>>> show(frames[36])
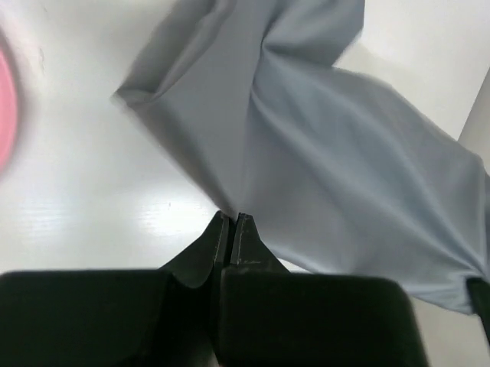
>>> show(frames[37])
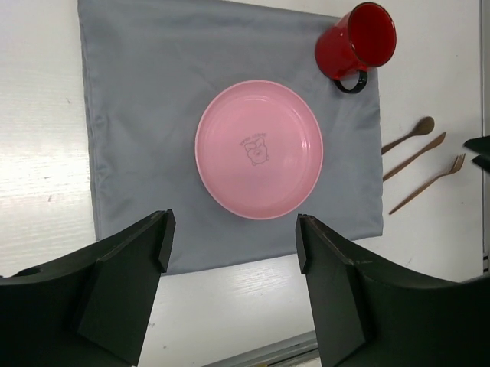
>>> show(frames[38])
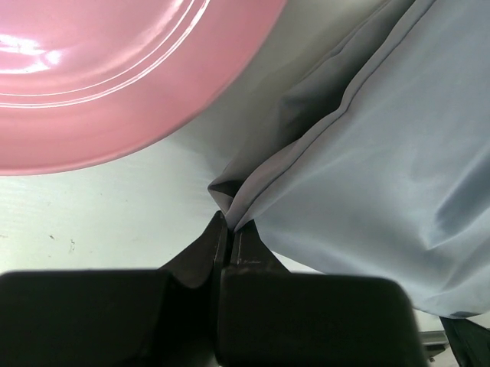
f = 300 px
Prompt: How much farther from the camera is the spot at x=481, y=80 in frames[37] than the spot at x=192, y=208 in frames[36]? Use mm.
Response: 309 millimeters.

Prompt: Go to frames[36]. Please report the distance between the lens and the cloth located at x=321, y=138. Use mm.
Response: 305 millimeters.

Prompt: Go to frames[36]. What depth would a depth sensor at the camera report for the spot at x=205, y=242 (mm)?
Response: 103 millimeters.

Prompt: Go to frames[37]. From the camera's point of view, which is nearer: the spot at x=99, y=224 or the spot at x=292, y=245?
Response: The spot at x=99, y=224.

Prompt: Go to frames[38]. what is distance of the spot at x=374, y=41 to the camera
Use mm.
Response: 131 millimeters.

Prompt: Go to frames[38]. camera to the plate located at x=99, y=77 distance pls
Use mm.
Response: 124 millimeters.

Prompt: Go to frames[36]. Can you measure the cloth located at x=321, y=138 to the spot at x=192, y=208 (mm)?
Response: 154 millimeters.

